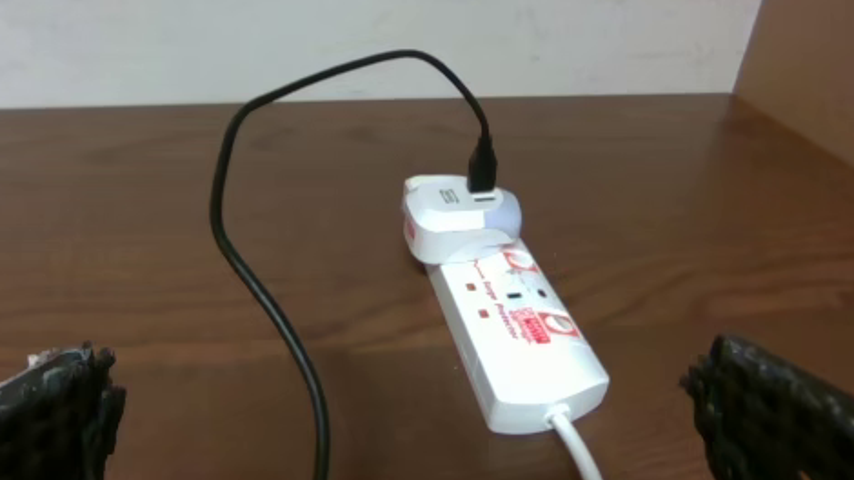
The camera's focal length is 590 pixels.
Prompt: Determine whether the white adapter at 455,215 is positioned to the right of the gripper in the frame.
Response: yes

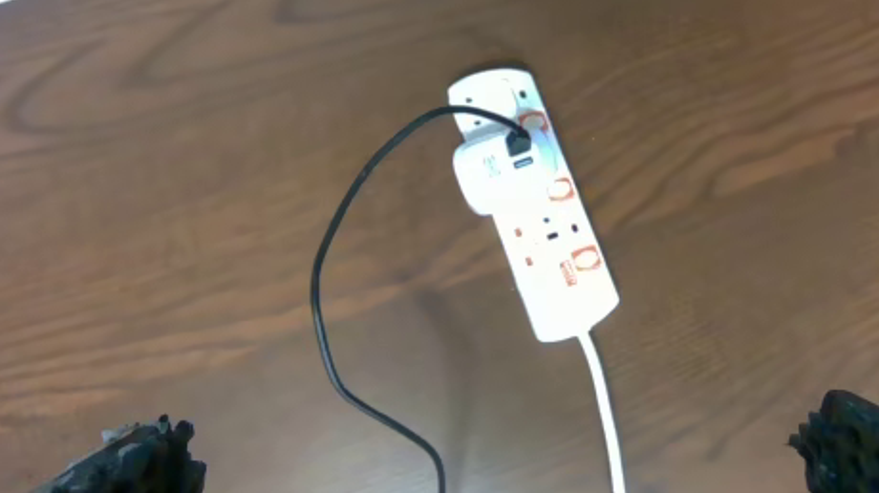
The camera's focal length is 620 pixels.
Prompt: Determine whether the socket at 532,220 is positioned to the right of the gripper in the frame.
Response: yes

